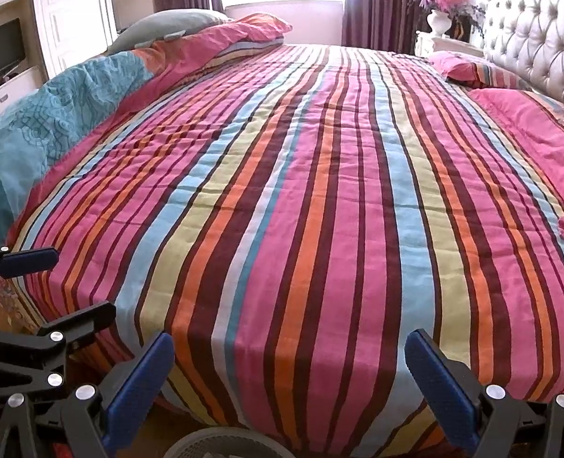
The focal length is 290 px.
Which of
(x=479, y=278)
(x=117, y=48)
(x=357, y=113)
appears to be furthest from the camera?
(x=117, y=48)

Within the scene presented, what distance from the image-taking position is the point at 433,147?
41.3 centimetres

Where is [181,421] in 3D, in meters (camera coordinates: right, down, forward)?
(-0.254, 0.465, 0.550)

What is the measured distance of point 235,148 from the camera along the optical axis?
422mm

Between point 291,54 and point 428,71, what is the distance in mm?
582

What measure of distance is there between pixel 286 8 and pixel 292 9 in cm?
6.5

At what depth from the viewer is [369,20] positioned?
81.22 inches

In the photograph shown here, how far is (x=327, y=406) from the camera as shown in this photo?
21.2 cm

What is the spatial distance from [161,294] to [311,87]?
602 mm

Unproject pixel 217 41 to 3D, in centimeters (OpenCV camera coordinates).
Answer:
(-23.0, -66.8, 83.2)

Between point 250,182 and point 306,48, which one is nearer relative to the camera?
point 250,182

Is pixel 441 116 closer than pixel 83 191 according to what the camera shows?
No

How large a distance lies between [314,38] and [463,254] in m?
2.87

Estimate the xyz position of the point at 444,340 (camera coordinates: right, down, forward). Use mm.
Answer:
(136, 91, 195)

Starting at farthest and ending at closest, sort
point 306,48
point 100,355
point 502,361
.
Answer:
point 306,48
point 100,355
point 502,361

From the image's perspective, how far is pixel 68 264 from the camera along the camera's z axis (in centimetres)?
28.5

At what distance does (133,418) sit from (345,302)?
18.9cm

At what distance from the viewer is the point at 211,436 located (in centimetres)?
35.5

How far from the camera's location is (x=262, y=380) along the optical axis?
0.21m

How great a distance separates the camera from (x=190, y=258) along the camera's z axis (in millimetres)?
269

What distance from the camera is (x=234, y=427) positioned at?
35.9 centimetres

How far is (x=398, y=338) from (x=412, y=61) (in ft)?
4.43
